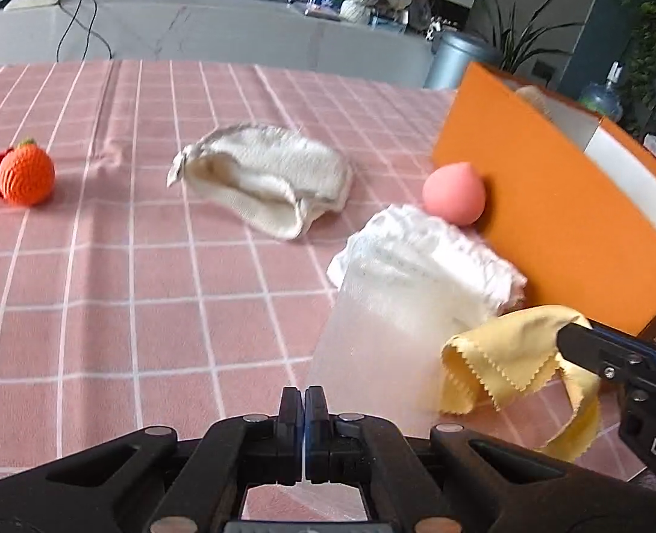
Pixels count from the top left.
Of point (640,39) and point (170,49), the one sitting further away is point (640,39).
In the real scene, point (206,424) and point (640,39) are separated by 2981 millimetres, point to point.
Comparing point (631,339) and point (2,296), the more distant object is point (2,296).
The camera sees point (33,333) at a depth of 199 millimetres.
